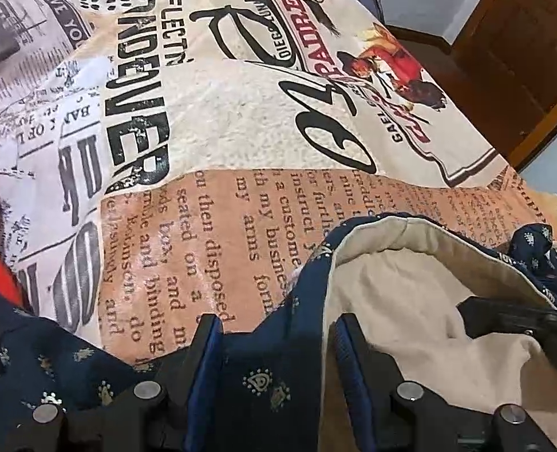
Input: What's the z-distance of point (25, 296) from the camera? I need it in centimetres. Just the number.
Output: 16.7
Input: Please report the distance between the lens and the navy patterned garment at (257, 410). I need it in centimetres. Just the number.
Output: 9.3
Input: Depth estimate for point (129, 413), please. I need it in centimetres. Just the number.
Output: 6.5
Input: checking depth order, point (536, 49) or the printed bedspread at (222, 107) nearer the camera?
Output: printed bedspread at (222, 107)
Input: From the camera's point of view, which is nearer: point (364, 247) or point (513, 4)?
Output: point (364, 247)
